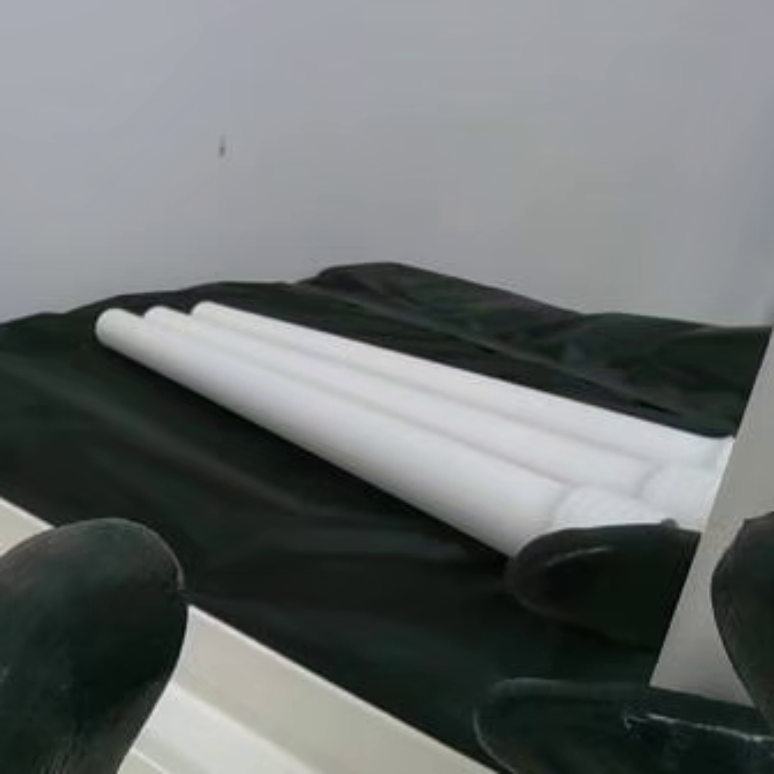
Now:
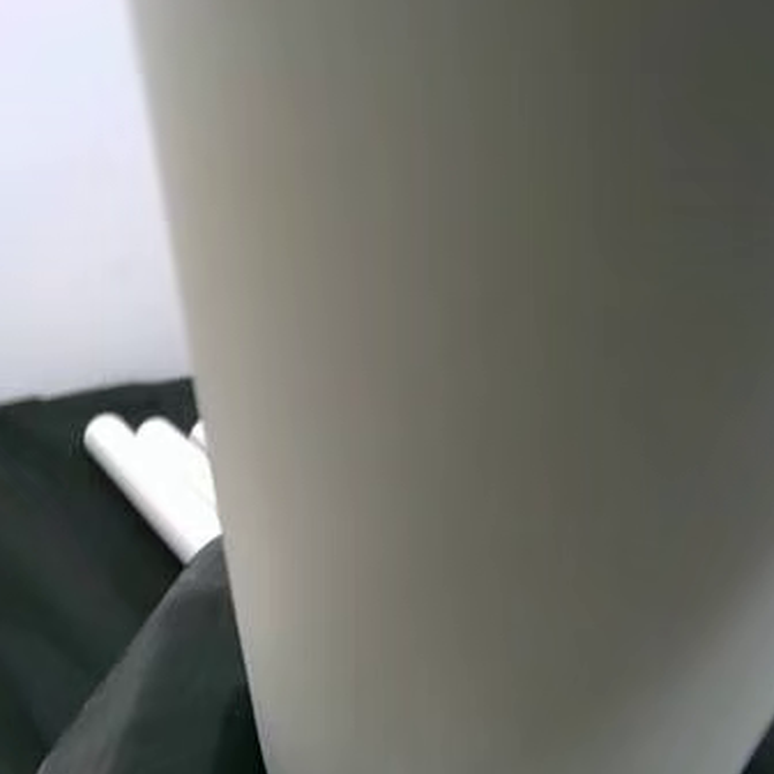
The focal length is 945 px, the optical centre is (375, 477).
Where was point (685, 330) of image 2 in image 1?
out of view
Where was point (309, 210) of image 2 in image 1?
out of view
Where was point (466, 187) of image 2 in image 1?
out of view
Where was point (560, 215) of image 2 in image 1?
out of view
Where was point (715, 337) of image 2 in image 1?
out of view
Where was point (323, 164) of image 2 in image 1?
out of view
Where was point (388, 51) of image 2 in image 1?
out of view
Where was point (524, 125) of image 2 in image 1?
out of view
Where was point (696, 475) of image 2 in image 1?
out of view
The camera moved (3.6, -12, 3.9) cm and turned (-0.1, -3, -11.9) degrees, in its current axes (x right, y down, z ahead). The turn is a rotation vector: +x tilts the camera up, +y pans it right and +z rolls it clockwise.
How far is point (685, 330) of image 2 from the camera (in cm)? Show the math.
Match in image 1: out of view, so can't triangulate
Depth ≈ 4.5 cm
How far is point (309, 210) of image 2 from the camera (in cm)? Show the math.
Match in image 1: out of view, so can't triangulate
Depth ≈ 4.6 cm
